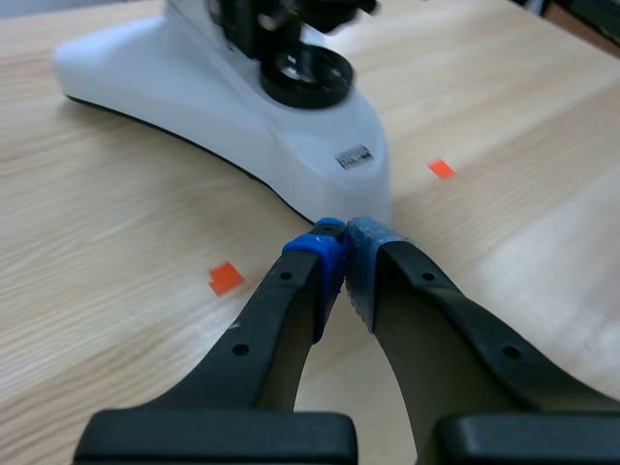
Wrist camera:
At what distance from the camera does the microscope located at column 241, row 98 appear? (Unit: inches)
Answer: 10.1 inches
What's the depth of the spot at pixel column 406, row 420 in this frame? (Unit: inches)
Answer: 8.2 inches
